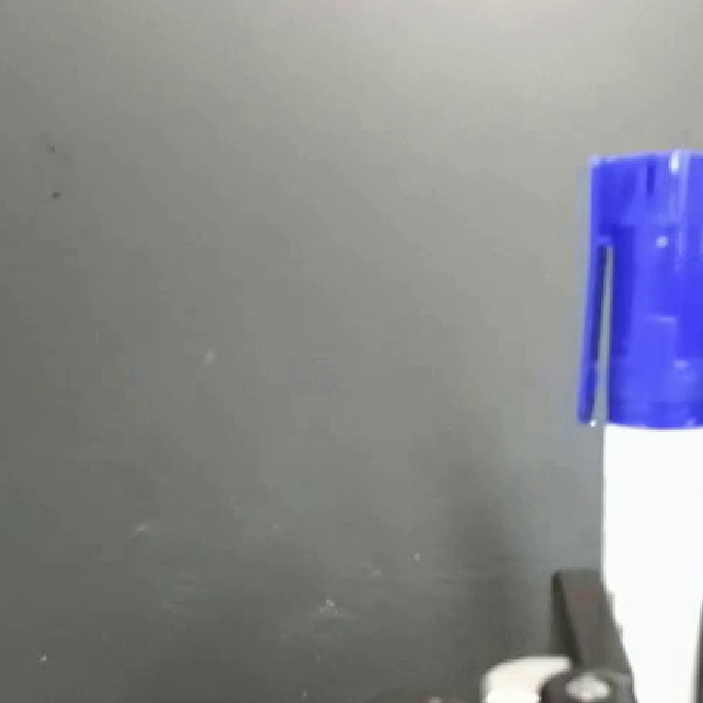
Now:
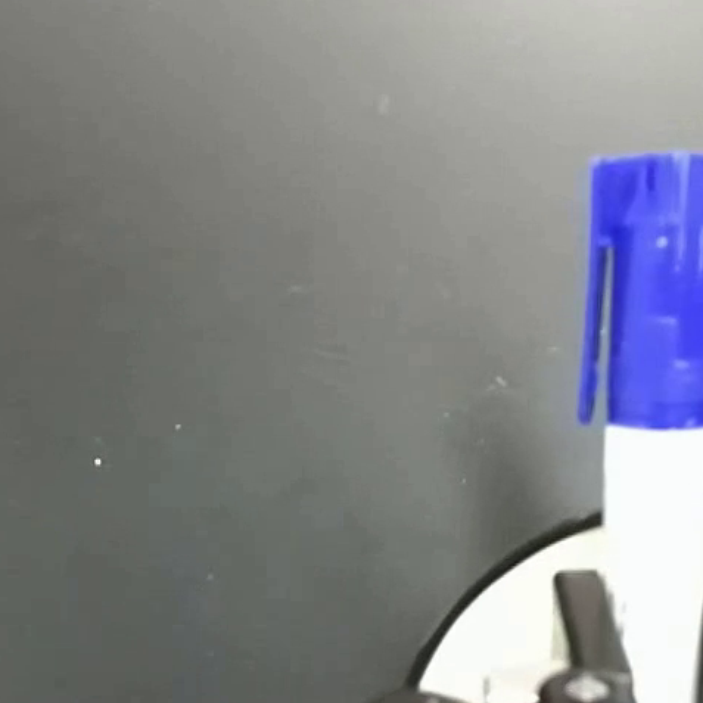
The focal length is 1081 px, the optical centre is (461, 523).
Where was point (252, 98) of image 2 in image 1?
[95, 353]
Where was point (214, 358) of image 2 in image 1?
[77, 593]
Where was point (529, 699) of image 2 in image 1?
on the gripper
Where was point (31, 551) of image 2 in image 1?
out of view
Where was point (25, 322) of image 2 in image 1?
out of view
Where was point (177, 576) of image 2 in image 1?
out of view
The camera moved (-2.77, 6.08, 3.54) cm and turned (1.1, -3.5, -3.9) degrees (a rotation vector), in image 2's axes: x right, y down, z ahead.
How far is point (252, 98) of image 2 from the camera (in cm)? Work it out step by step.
Match in image 1: (95, 353)
Lens distortion: small
Corrected for the turn = (95, 353) rotated by (-1.1, 3.5, 3.9) degrees = (179, 355)
Shift in y = 355 - 98 = 257 px
Pixels from centre = 355 - 523 = -168 px
Depth = (focal length × move down - pixels from centre × move ahead) / shift = (1081 × 6.08 - (-168) × 3.54) / 257 = (6572.48 - (-594.72)) / 257 = 7167.2 / 257 = 27.9 cm
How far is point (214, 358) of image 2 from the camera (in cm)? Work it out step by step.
Match in image 1: (77, 593)
Lens distortion: small
Corrected for the turn = (77, 593) rotated by (-1.1, 3.5, 3.9) degrees = (145, 589)
Shift in y = 589 - 358 = 231 px
Pixels from centre = 589 - 523 = 66 px
Depth = (focal length × move down - pixels from centre × move ahead) / shift = (1081 × 6.08 - 66 × 3.54) / 231 = (6572.48 - 233.64) / 231 = 6338.84 / 231 = 27.4 cm
